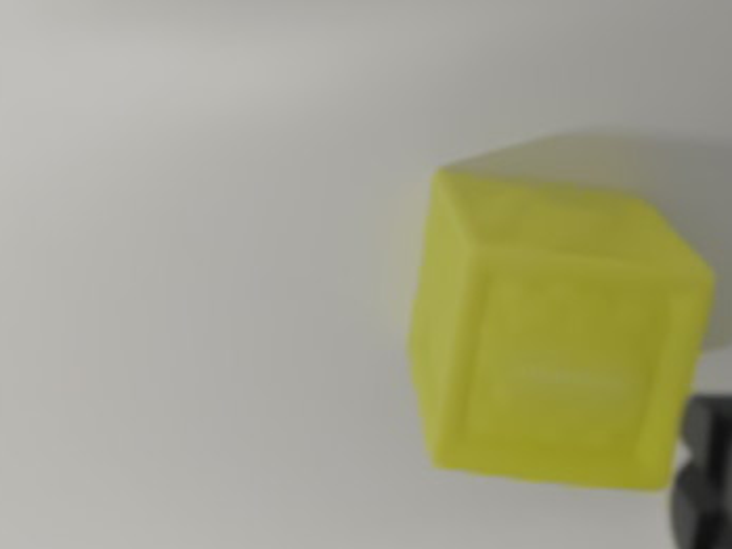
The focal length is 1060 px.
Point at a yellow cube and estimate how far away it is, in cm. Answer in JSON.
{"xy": [563, 298], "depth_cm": 23.1}
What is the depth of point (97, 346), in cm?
29.5
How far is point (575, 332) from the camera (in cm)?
23.3
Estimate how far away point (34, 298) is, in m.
0.292
